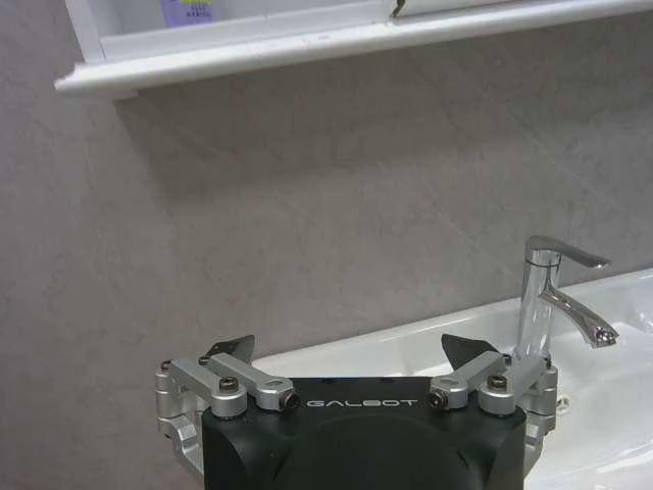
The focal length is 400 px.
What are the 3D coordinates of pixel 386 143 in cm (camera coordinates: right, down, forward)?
(7.2, -13.6, 50.3)

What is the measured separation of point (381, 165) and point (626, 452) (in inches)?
19.15

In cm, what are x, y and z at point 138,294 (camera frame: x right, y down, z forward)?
(-24.6, 5.6, 51.4)

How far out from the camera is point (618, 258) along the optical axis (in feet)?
2.035

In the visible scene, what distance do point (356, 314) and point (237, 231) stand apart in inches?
8.05

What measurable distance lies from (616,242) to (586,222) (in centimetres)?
7.0

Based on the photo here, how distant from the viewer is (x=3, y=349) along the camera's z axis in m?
0.507

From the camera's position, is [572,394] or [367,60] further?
[572,394]

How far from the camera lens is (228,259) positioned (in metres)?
0.518

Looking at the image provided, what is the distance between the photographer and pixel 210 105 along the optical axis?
1.501ft

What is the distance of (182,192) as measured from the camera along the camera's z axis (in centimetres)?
48.2

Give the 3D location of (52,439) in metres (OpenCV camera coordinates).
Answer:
(-0.391, 0.266, 0.560)

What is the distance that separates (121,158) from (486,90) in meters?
0.452

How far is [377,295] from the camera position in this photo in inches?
22.35

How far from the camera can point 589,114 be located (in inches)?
21.10

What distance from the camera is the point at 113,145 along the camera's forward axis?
45.6 centimetres

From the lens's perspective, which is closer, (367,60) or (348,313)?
(367,60)

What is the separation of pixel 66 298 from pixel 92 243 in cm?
8.3

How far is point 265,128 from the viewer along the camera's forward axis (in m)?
0.475

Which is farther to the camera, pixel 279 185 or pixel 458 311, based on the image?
pixel 458 311

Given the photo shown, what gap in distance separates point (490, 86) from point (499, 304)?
30.8cm
